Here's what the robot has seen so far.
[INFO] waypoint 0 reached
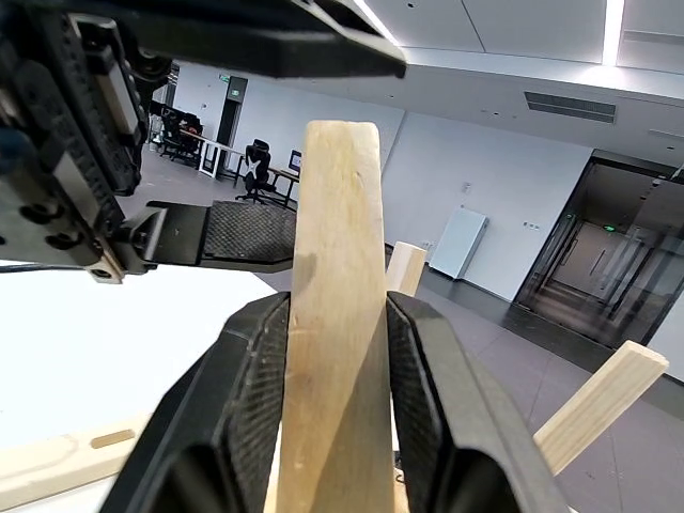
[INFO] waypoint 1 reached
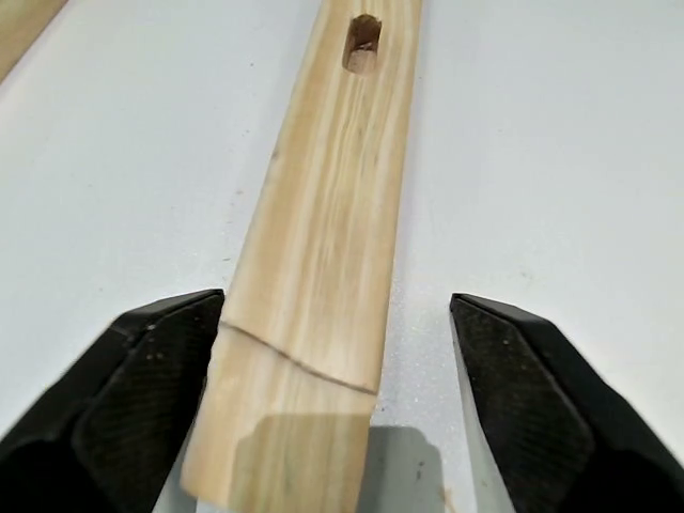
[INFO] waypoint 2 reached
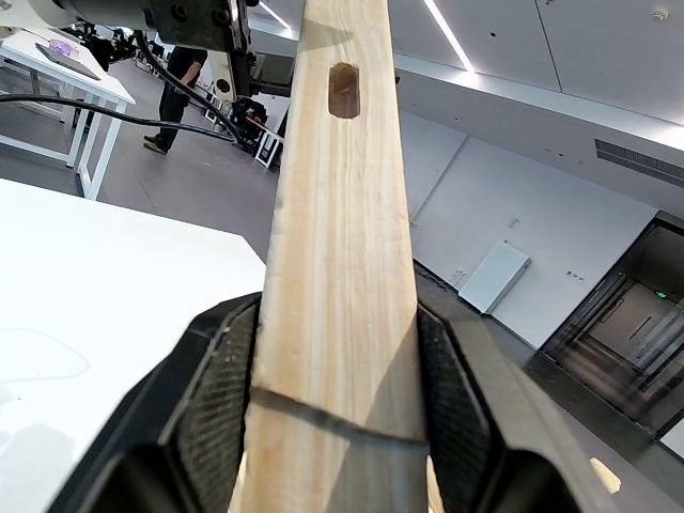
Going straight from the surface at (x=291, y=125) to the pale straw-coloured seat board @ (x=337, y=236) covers 4.6 cm.
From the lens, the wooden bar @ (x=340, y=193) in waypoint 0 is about 10.6 cm away.
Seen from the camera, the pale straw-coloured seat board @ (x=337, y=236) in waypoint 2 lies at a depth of 9.2 cm.
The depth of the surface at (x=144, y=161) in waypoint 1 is 11.5 cm.
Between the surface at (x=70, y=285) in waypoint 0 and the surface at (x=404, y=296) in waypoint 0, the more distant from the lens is the surface at (x=70, y=285) in waypoint 0.
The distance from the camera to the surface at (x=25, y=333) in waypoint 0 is 33.9 cm.
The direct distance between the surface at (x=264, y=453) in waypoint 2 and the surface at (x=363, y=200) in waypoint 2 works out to 7.2 cm.
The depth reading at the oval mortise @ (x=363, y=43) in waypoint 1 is 12.6 cm.
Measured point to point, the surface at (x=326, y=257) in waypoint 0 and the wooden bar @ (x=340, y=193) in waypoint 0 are 2.3 cm apart.
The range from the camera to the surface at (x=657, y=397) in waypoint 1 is 8.9 cm.
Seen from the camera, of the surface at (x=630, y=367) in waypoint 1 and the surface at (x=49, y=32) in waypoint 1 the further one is the surface at (x=49, y=32) in waypoint 1.
